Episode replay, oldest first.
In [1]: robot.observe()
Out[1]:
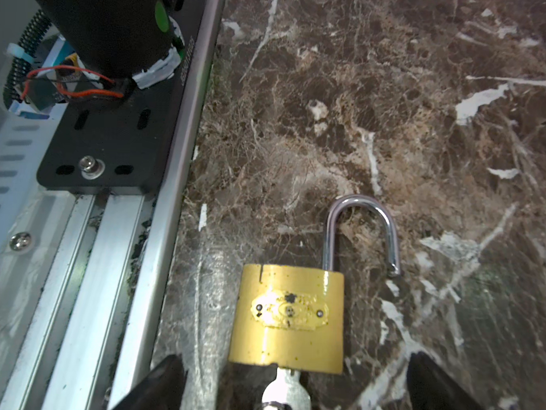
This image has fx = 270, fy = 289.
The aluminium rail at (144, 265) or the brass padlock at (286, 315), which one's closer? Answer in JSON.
{"answer": "brass padlock"}
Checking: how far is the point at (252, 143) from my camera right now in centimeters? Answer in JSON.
{"answer_cm": 17.3}
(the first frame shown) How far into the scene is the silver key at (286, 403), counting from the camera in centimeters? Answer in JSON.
{"answer_cm": 10.6}
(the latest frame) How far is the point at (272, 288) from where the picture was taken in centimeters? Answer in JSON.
{"answer_cm": 11.6}
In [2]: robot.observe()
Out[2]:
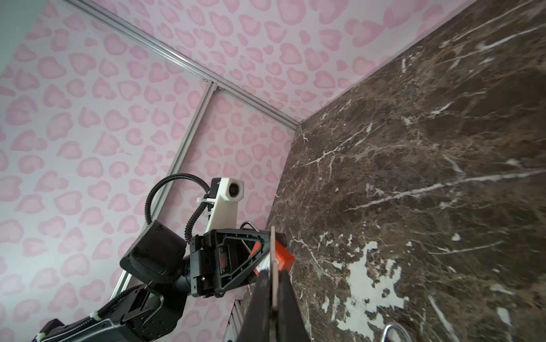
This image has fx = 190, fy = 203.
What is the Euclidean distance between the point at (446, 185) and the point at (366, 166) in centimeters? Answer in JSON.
{"answer_cm": 14.3}
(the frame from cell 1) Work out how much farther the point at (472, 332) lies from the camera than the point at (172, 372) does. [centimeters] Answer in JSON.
{"answer_cm": 2.1}
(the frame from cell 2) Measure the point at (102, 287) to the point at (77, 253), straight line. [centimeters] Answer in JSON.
{"answer_cm": 12.9}
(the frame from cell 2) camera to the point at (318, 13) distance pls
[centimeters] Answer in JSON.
{"answer_cm": 43.9}
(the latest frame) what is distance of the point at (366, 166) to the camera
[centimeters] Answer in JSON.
{"answer_cm": 38.0}
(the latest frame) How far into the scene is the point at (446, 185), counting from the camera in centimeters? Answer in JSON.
{"answer_cm": 24.4}
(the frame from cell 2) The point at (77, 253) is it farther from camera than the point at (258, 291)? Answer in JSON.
{"answer": true}
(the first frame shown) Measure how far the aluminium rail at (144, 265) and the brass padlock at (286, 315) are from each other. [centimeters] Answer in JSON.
{"answer_cm": 8.2}
